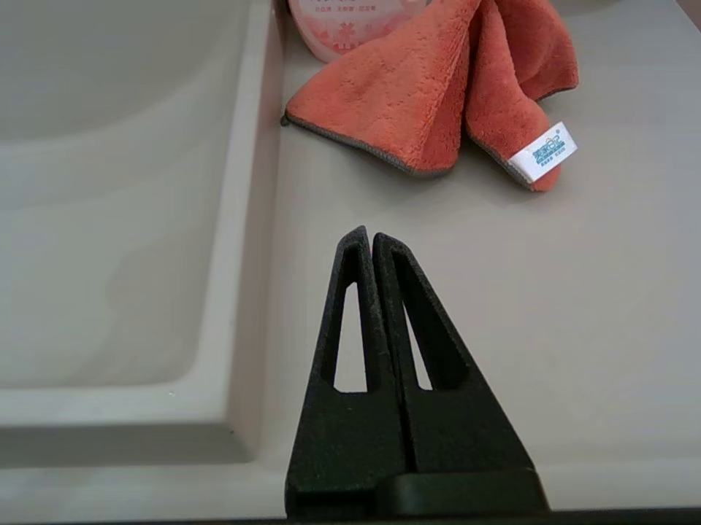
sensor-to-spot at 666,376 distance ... 25 centimetres
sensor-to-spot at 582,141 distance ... 35 centimetres
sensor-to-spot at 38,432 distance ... 19 centimetres
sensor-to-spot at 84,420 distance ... 18 centimetres
